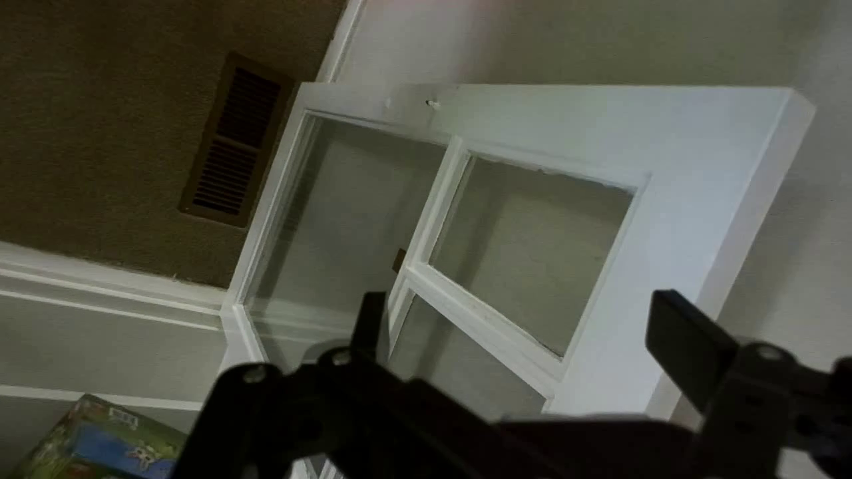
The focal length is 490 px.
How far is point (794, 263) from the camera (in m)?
0.28
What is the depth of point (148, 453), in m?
0.61
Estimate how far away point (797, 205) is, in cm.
29.0
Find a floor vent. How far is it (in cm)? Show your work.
Position in the image: (236, 140)
Opposite edges: (212, 220), (263, 65)
Size in pixels = sqrt((263 - 212)^2 + (220 - 65)^2) = 163 px
Actual size ≈ 34.1 cm
Depth = focal length * actual size / size in pixels = 490 * 34.1 / 163 = 102.5 cm
